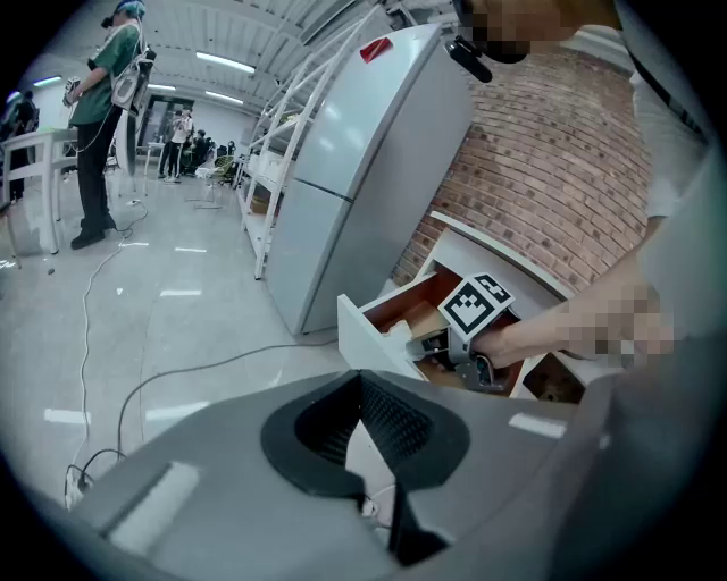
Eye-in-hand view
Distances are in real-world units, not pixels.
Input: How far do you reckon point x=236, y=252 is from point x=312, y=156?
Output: ~102.1 cm
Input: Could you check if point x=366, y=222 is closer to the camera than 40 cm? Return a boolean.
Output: False
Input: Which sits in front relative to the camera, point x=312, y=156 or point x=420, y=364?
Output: Point x=420, y=364
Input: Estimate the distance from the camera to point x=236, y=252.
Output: ~119.5 cm
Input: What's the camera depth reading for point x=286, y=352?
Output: ~72.2 cm
